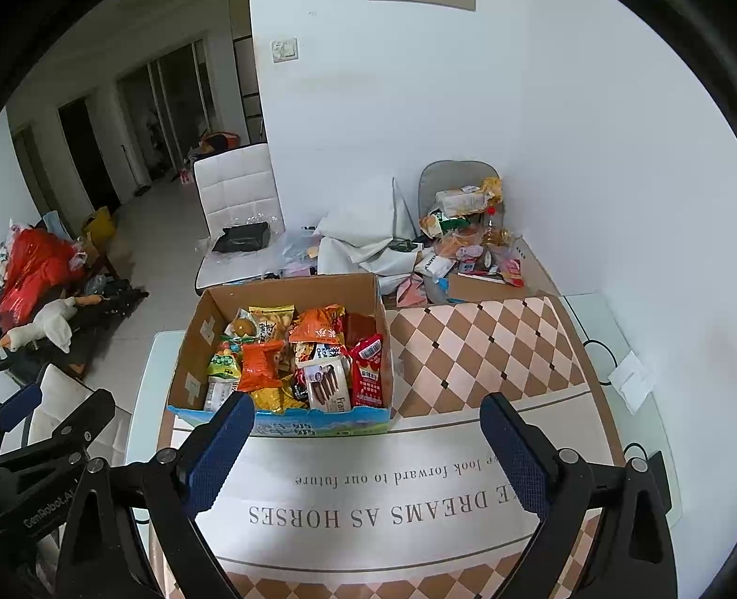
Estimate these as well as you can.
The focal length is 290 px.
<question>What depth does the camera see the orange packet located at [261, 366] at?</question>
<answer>Approximately 42.9 cm.</answer>
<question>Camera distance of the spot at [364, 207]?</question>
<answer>Approximately 112.6 cm.</answer>
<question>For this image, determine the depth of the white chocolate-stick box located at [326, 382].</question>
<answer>Approximately 42.6 cm.</answer>
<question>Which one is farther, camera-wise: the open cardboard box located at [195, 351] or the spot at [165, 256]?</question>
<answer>The spot at [165, 256].</answer>
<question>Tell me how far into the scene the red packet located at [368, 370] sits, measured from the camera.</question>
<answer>Approximately 46.3 cm.</answer>
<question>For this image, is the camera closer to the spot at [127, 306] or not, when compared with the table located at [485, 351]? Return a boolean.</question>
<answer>False</answer>
